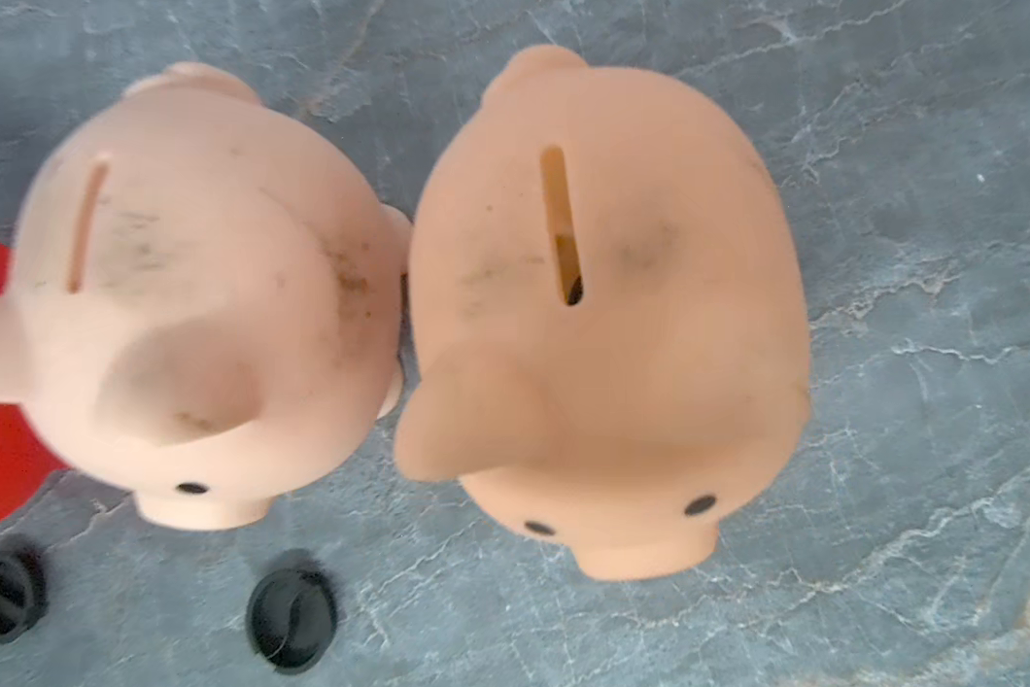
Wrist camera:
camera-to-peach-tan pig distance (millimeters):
128
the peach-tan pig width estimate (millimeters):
95
